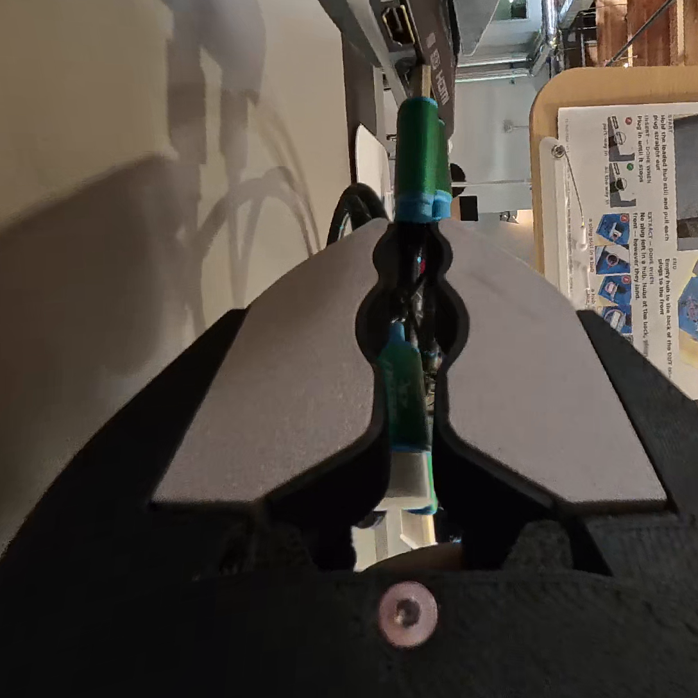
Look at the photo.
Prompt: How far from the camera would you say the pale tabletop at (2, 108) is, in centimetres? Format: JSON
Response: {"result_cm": 8.8}

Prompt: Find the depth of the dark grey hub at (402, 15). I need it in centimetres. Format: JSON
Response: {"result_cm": 10.7}

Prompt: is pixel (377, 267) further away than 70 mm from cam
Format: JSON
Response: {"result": true}

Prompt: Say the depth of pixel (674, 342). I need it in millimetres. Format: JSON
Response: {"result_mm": 458}

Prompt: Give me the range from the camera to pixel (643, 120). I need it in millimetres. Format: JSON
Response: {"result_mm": 408}

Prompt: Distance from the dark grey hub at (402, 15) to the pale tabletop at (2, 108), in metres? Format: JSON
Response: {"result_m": 0.080}

